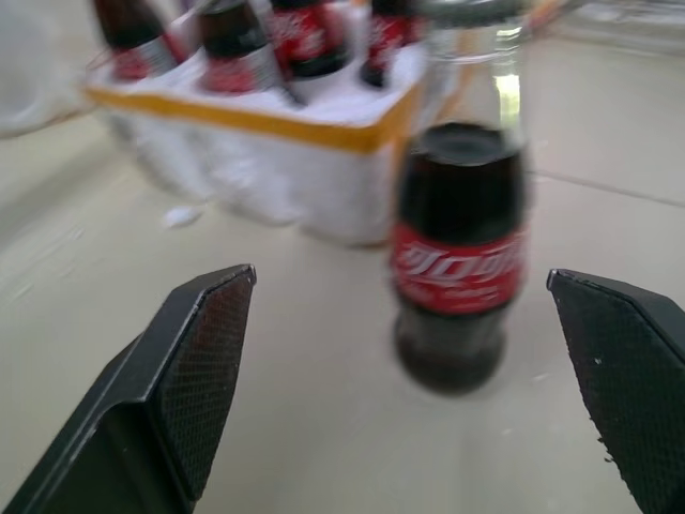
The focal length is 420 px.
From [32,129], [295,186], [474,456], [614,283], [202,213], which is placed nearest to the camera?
[614,283]

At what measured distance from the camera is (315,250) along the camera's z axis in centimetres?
29.0

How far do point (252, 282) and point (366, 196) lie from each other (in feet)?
0.496

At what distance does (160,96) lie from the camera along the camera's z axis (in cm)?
25.2

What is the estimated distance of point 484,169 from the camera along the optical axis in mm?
130

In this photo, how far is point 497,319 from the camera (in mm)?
175

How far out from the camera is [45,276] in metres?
0.310

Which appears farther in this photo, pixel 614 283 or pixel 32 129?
pixel 32 129

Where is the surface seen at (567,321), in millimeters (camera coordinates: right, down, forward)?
(51, 15, 94)

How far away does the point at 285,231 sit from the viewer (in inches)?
12.08

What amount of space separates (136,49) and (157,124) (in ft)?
0.148

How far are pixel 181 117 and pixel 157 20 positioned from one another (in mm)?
61

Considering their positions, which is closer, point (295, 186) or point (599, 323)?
point (599, 323)

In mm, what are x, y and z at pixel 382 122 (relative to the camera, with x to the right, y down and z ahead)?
(22, -65, 204)

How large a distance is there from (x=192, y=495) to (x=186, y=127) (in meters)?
0.237

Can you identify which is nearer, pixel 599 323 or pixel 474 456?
pixel 599 323

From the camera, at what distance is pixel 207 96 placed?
9.54 inches

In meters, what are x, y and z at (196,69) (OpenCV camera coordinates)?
(-0.090, -0.118, 0.266)

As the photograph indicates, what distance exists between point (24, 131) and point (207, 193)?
0.328m

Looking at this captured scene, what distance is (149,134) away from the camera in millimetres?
285

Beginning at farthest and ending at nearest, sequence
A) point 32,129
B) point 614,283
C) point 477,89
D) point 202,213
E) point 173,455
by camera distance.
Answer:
point 32,129 > point 202,213 > point 477,89 > point 614,283 > point 173,455

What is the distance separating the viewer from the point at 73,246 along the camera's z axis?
331 mm

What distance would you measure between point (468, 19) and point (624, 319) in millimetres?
83
